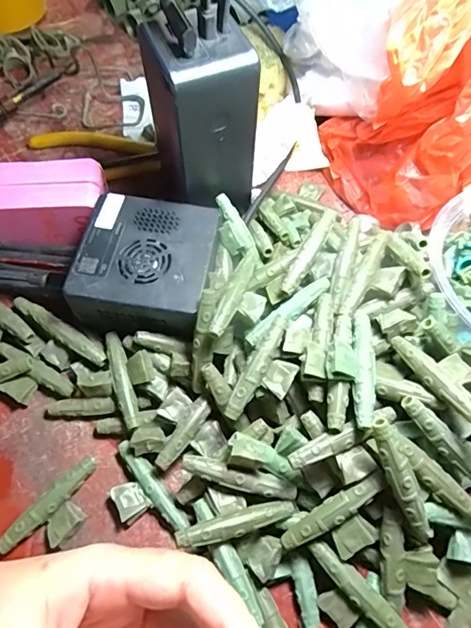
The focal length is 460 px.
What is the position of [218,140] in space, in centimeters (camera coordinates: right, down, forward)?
(-0.9, -9.6, 24.5)

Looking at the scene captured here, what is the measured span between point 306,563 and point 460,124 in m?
0.247

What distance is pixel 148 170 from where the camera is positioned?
1.111ft

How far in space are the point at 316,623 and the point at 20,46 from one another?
17.70 inches

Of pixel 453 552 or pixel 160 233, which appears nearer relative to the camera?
pixel 453 552

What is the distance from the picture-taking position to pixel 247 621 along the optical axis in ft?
0.580

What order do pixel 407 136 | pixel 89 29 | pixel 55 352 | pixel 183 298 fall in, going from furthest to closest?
pixel 89 29 → pixel 407 136 → pixel 55 352 → pixel 183 298

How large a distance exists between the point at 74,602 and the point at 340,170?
0.298 m

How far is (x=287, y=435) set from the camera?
0.751 ft

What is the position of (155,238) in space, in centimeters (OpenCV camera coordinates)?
(-4.6, -4.4, 26.2)

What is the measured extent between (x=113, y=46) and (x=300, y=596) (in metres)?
0.451

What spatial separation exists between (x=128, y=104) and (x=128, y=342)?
0.223m

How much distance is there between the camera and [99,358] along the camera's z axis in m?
0.261

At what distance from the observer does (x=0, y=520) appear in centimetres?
24.2

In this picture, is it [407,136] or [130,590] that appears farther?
[407,136]

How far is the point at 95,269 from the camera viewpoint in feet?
0.820

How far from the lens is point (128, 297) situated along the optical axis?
0.244 m

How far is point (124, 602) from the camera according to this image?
7.47 inches

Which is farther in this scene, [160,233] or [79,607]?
[160,233]

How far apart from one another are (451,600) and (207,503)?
0.121m

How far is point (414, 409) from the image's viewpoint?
211 mm

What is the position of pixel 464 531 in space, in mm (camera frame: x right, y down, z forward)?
(107, 101, 224)

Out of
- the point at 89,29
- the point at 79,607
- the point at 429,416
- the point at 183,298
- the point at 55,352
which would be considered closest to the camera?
the point at 79,607
